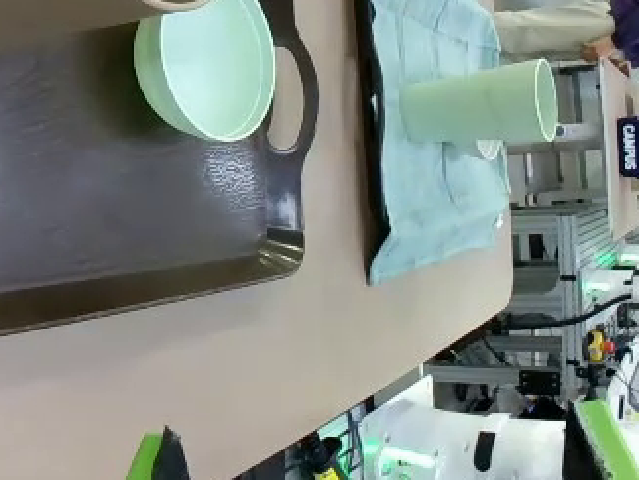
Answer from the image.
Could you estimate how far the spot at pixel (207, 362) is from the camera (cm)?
52.1 cm
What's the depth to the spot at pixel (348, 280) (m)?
0.691 m
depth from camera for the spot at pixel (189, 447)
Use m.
0.501 m
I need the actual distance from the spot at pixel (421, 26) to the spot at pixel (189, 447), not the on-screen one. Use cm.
55.9 cm
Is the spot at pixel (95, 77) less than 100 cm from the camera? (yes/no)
yes
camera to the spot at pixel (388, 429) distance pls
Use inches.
40.6 in
